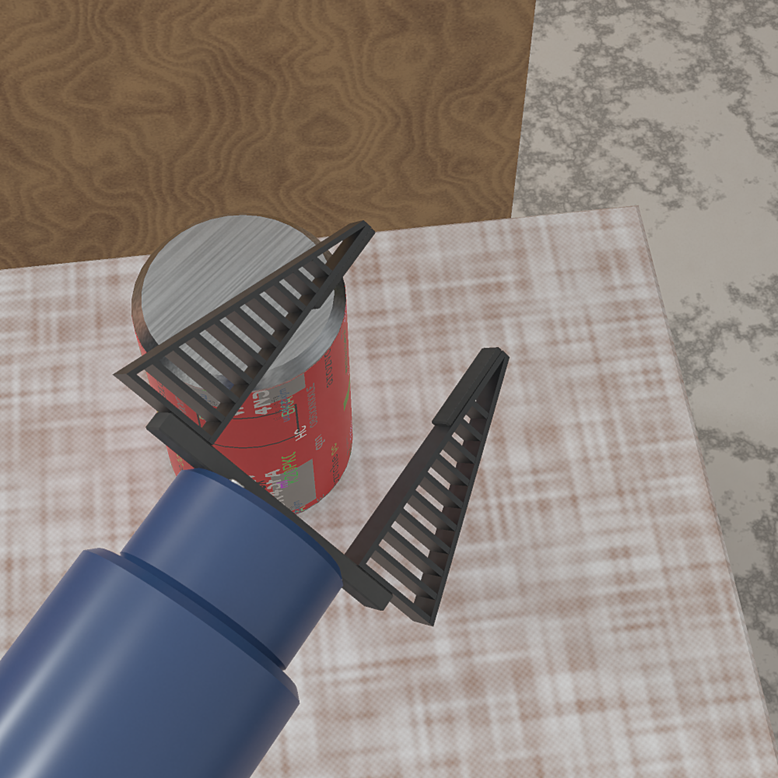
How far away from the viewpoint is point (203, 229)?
1.751ft

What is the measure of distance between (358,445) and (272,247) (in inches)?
4.54

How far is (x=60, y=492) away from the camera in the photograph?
0.605 m

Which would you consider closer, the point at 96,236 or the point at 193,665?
the point at 193,665

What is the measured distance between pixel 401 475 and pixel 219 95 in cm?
56.4

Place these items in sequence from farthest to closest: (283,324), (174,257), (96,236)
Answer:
(96,236), (174,257), (283,324)

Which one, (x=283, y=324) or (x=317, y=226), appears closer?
(x=283, y=324)

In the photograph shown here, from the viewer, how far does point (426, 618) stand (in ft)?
1.459

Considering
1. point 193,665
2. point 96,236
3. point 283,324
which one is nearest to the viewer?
point 193,665

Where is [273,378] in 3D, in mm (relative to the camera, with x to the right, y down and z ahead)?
(-38, -4, 506)

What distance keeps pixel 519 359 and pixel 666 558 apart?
0.345 ft

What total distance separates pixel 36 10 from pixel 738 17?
899mm

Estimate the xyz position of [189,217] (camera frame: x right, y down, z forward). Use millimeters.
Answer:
(-140, -121, 1069)

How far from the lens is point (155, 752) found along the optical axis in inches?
14.79

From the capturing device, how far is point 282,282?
1.714ft

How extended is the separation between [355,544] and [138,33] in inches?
21.60

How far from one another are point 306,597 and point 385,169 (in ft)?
2.219

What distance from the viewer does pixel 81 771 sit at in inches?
14.57

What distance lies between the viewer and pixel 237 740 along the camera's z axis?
0.389 m

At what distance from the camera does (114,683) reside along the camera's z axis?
37.7 cm

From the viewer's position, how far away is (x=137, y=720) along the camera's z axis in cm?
37.5

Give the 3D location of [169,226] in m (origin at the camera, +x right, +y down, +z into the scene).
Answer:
(-0.155, -0.115, 1.076)

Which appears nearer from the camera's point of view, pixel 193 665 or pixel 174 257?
pixel 193 665
